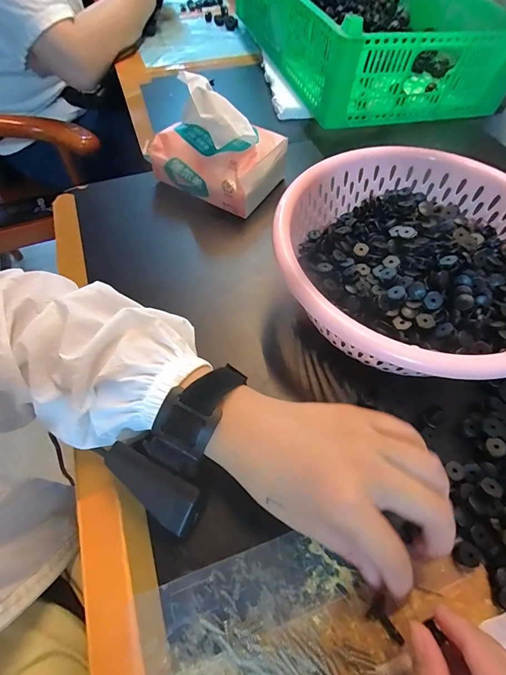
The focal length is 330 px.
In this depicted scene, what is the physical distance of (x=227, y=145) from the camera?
1.168ft

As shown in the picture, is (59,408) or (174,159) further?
(174,159)

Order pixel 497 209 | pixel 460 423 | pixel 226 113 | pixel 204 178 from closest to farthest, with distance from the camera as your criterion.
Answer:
pixel 460 423 < pixel 497 209 < pixel 226 113 < pixel 204 178

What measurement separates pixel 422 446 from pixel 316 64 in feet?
1.680

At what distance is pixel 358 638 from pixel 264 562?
0.066 m

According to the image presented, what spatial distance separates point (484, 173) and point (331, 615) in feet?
1.205

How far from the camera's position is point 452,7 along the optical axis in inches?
19.98

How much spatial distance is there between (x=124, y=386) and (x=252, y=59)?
0.673 m

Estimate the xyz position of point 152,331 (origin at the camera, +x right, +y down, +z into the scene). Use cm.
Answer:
(-7.3, -0.5, 24.3)

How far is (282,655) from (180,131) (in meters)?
0.474

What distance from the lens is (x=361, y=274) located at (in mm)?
293

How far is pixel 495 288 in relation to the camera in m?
0.273

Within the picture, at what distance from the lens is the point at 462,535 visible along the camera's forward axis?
0.721 ft

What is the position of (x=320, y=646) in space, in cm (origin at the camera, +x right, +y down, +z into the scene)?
(3.9, 18.1, 19.5)

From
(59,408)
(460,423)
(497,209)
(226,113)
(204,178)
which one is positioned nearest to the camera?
(59,408)

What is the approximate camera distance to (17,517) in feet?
0.948

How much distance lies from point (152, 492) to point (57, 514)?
22.5cm

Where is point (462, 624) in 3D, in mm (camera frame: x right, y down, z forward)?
(101, 138, 161)

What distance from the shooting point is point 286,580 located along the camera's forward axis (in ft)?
0.701

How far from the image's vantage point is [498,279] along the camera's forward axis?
0.900ft

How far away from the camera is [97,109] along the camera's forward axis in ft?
2.427

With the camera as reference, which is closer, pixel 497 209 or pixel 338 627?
pixel 338 627
